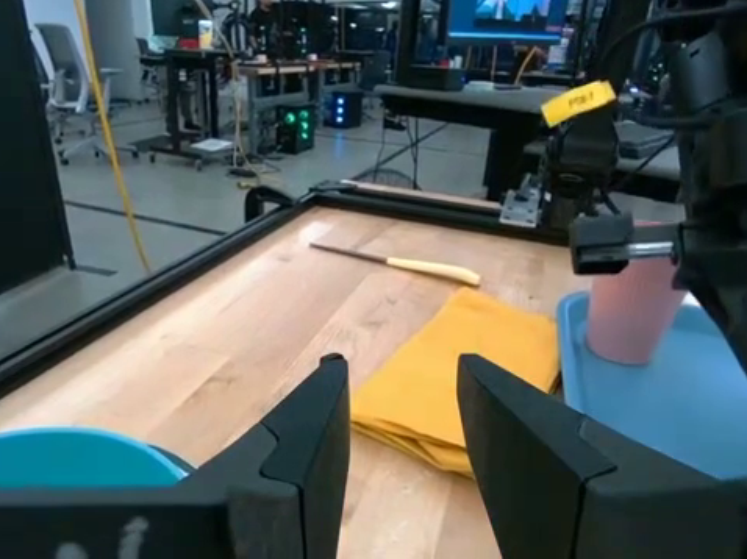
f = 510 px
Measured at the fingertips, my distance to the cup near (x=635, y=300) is 35.9cm.
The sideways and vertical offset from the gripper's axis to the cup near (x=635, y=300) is 21.2cm right and 9.3cm down.
